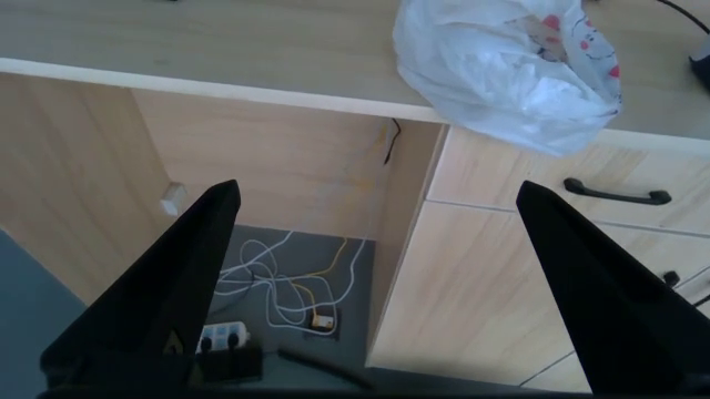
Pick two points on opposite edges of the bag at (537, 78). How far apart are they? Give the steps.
Physical size ~ 25.0 cm
Edges: (403, 78), (618, 78)
Apparent size = 618 - 403 = 215 px
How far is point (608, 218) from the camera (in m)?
0.493
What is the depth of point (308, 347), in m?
1.147
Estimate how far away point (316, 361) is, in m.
1.124
